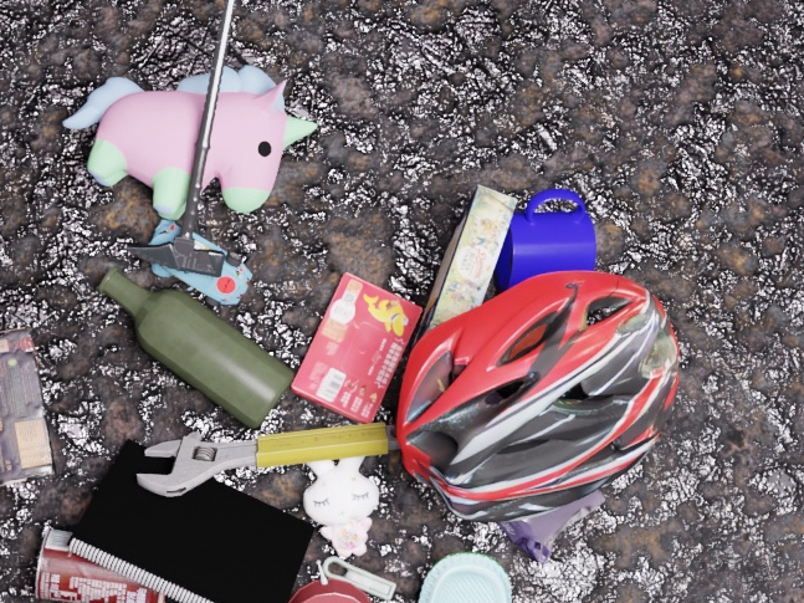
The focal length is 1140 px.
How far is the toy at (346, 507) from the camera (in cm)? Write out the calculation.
Edge pixels: (343, 458), (343, 558)
Real size across the line of sight ≈ 9.9 cm
Size in the image = 558 − 458 = 100 px
Depth = focal length × real size ÷ size in the image = 1140 × 9.9 ÷ 100 = 112.9 cm
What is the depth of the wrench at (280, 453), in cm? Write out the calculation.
Edge pixels: (136, 478), (389, 426)
Real size across the line of sight ≈ 25.2 cm
Size in the image = √((389 − 136)² + (478 − 426)²) = 258 px
Depth = focal length × real size ÷ size in the image = 1140 × 25.2 ÷ 258 = 111.3 cm
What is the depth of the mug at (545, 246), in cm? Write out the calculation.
Edge pixels: (577, 194), (497, 291)
Real size across the line of sight ≈ 12.6 cm
Size in the image = √((577 − 497)² + (291 − 194)²) = 126 px
Depth = focal length × real size ÷ size in the image = 1140 × 12.6 ÷ 126 = 114.0 cm
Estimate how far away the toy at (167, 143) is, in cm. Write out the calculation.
Edge pixels: (92, 148), (316, 128)
Real size across the line of sight ≈ 22.2 cm
Size in the image = √((316 − 92)² + (148 − 128)²) = 225 px
Depth = focal length × real size ÷ size in the image = 1140 × 22.2 ÷ 225 = 112.5 cm
